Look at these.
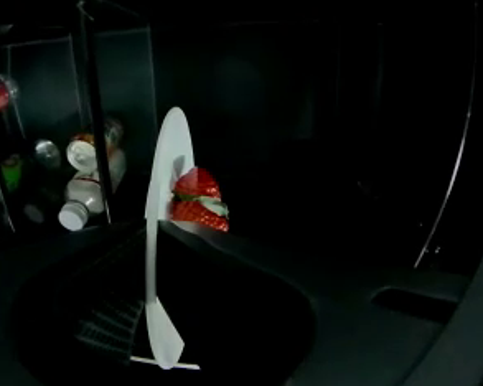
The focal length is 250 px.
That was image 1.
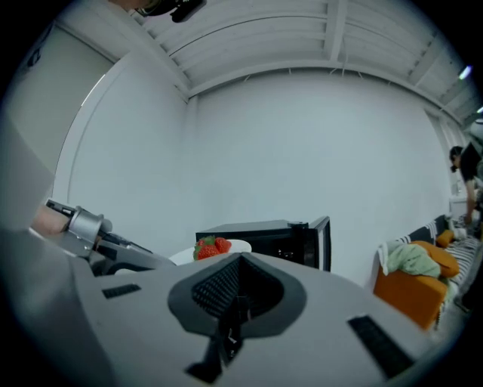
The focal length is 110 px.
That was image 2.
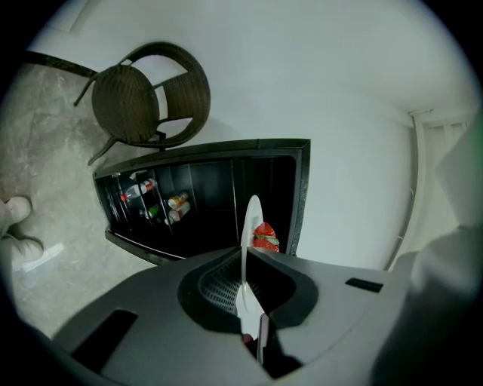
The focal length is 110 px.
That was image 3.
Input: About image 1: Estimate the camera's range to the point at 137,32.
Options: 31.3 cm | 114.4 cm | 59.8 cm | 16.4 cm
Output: 31.3 cm
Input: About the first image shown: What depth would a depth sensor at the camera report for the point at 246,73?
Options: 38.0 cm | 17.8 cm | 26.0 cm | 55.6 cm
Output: 38.0 cm
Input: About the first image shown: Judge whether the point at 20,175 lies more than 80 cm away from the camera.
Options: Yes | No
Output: No
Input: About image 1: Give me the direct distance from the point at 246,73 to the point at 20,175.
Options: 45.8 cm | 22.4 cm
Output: 45.8 cm
